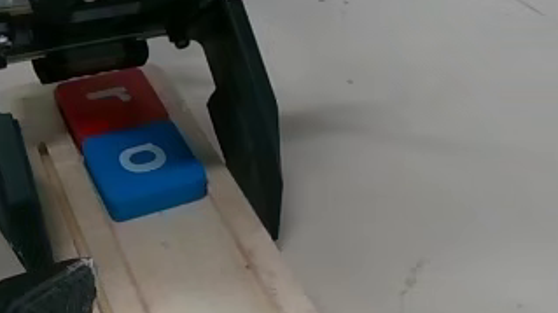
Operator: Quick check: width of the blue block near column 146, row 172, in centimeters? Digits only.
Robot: 3.1
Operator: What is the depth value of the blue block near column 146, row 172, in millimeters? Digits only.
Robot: 214
